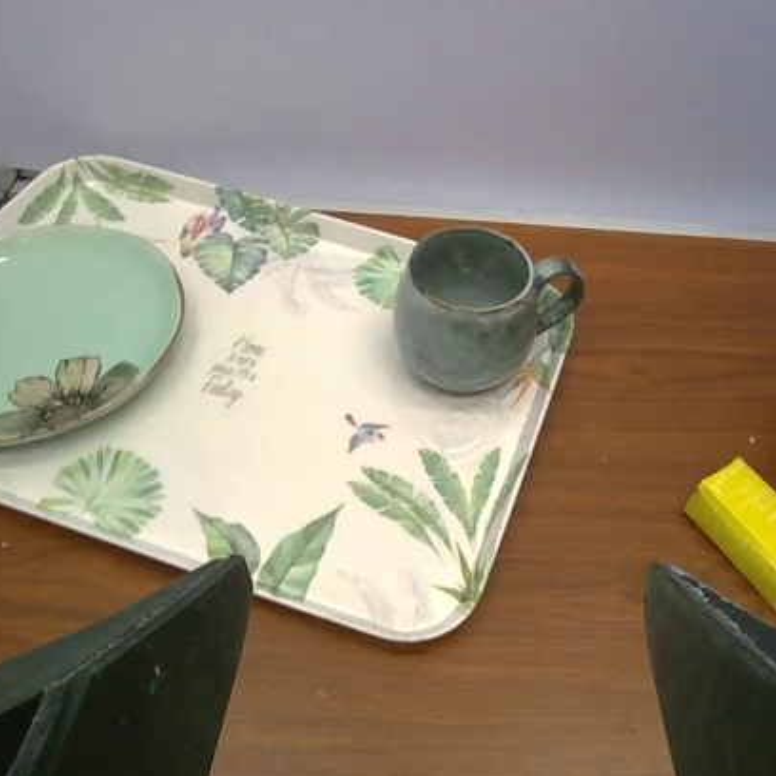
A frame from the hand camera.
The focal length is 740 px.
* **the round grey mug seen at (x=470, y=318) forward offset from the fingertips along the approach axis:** 0.280 meters
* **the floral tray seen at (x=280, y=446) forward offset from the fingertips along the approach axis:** 0.247 meters
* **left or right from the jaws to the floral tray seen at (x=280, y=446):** Left
